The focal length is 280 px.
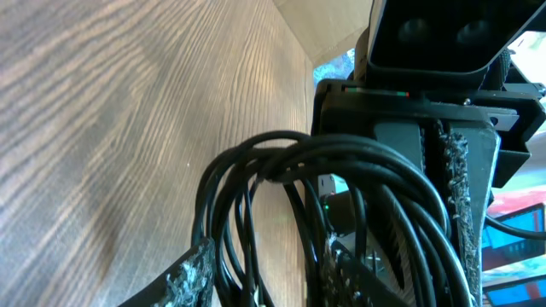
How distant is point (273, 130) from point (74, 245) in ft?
1.072

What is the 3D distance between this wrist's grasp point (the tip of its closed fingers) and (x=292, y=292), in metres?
0.278

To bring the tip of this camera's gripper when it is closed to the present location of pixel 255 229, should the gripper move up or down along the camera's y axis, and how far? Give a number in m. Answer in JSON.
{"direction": "down", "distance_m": 0.054}

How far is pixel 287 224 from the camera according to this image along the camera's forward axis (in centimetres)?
38.6

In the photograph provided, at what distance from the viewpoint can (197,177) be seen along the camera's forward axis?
0.274 metres

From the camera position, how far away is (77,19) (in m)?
0.224

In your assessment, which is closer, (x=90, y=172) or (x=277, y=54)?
(x=90, y=172)

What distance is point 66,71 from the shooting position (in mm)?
201

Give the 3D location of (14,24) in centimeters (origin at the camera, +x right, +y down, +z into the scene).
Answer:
(-17.2, -8.6, 18.3)

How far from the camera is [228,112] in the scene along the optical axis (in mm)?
360

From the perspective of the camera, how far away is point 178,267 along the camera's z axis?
2.74 inches

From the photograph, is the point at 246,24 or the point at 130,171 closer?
the point at 130,171

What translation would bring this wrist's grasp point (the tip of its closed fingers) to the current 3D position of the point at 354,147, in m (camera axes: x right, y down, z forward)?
(0.029, -0.036, 0.001)

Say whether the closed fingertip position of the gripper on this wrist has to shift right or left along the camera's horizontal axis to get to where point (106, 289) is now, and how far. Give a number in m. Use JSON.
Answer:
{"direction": "left", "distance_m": 0.105}

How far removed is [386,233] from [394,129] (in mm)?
46

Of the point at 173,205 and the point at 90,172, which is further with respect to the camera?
the point at 173,205

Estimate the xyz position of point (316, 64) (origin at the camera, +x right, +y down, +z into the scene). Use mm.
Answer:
(130, -276, 853)

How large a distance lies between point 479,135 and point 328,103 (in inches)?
2.52

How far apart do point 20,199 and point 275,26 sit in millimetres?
627

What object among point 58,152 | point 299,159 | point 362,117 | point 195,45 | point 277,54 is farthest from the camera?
point 277,54

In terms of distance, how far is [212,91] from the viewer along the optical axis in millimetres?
348

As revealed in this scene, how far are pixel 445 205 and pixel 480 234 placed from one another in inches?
0.55

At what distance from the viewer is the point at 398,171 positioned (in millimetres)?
97

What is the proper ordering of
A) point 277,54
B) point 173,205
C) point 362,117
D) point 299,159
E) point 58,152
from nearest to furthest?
point 299,159 → point 362,117 → point 58,152 → point 173,205 → point 277,54

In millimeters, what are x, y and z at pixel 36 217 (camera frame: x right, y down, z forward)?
(-136, 36, 157)

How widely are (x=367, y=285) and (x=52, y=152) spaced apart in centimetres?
19.9

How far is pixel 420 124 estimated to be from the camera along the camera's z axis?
0.123m
